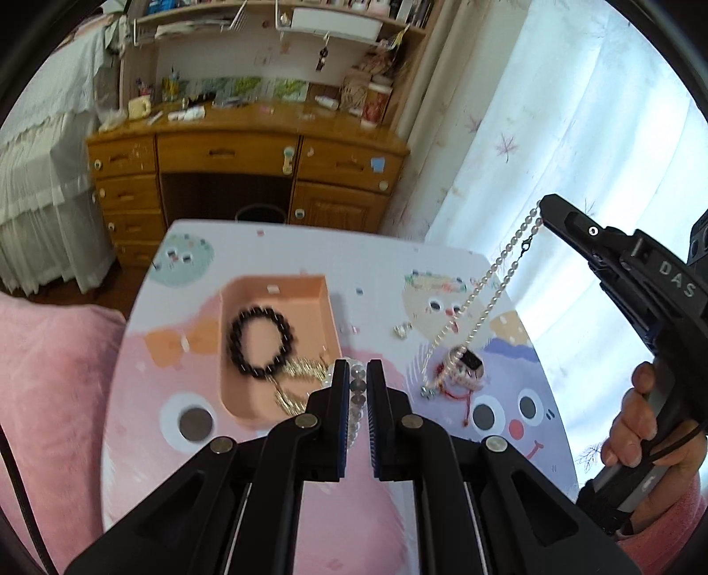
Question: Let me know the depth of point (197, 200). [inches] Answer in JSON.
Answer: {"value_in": 40.6}

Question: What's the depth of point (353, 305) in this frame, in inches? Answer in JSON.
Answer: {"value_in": 15.5}

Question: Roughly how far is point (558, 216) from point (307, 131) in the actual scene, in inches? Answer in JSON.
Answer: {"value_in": 30.4}

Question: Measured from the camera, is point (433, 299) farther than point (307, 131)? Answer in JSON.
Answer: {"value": false}

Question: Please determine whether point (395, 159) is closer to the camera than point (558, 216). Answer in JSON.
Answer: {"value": false}

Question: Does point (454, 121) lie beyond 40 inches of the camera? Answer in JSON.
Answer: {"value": false}

